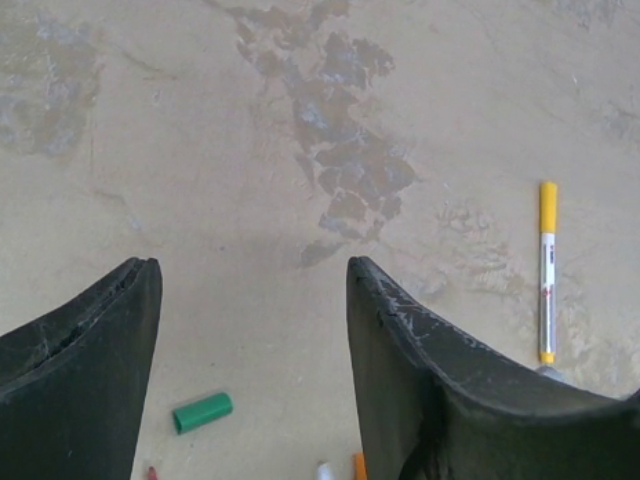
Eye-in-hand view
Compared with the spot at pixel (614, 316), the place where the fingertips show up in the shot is higher.
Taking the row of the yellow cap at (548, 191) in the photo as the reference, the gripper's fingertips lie below it.
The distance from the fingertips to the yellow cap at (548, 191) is 40.0 cm.
